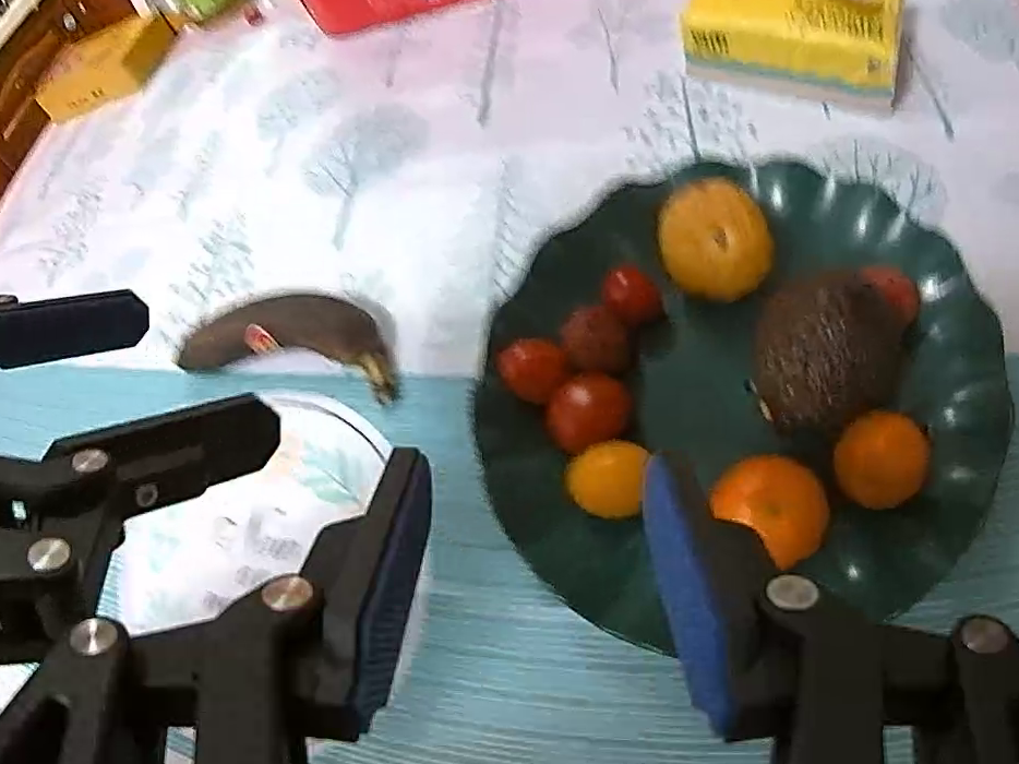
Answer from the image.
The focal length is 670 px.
Should the operator aim the camera further left or right to frame the dark green wavy plate located at (882, 562) in the middle?
Answer: Right.
Would the test x < width / 2 evaluate to true for the small orange fruit located at (711, 233)?
Answer: No.
